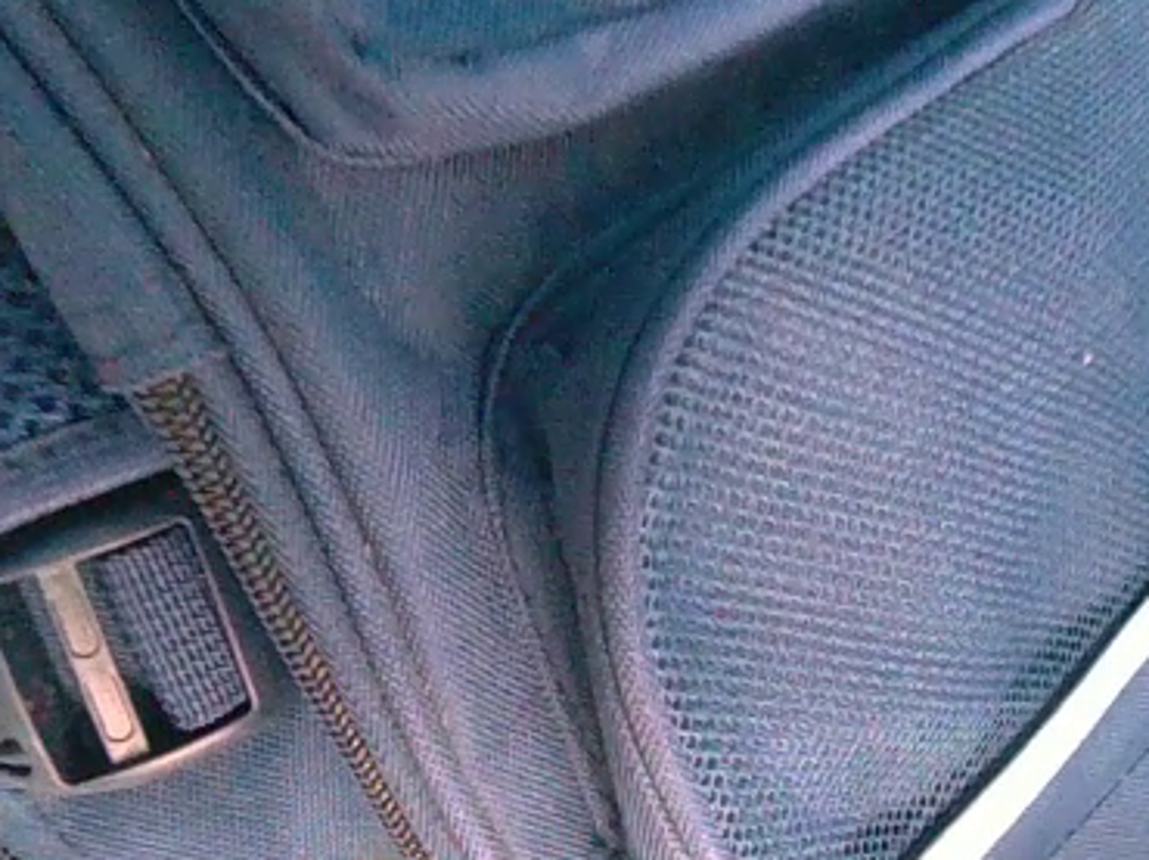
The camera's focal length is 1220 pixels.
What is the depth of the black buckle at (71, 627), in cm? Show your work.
Real span ≈ 3.2 cm
Edge pixels: (27, 535), (143, 779)
Span in pixels = √((143 - 27)² + (779 - 535)²) = 270 px
Depth = focal length × real span / span in pixels = 1220 × 3.2 / 270 = 14.5 cm
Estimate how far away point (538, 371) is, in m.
0.15
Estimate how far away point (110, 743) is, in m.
0.14
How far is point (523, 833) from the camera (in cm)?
15.5
